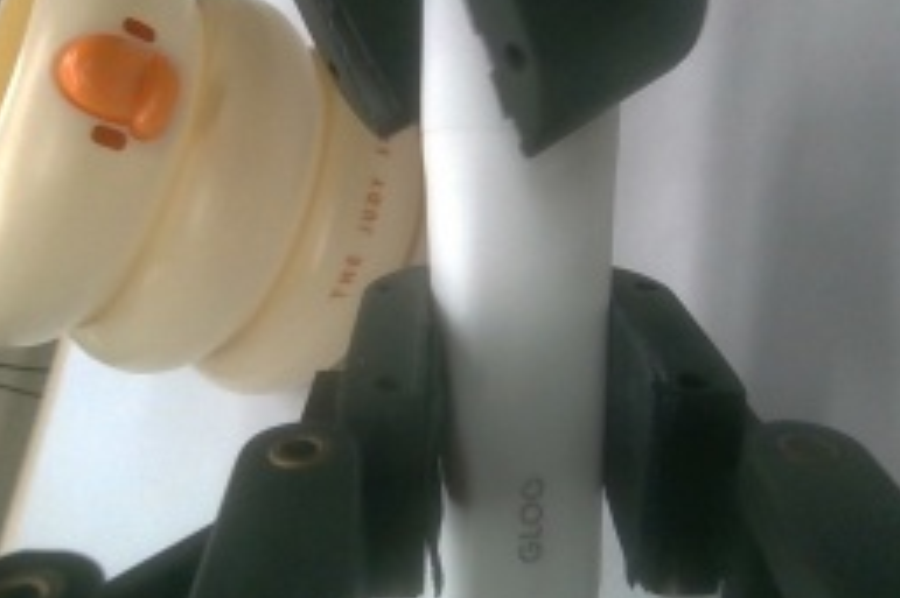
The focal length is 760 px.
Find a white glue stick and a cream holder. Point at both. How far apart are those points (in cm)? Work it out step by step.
White glue stick: at (516, 208), depth ≈ 8.4 cm
Cream holder: at (173, 208), depth ≈ 16.1 cm
Offset across the image ≈ 6.5 cm
Depth offset = 16.1 - 8.4 = 7.7 cm
Straight-line distance = √(offset across the image² + depth offset²) = √(6.5² + 7.7²) = 10.1 cm
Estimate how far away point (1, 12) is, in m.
0.20
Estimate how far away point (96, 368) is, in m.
0.35
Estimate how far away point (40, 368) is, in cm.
136.0
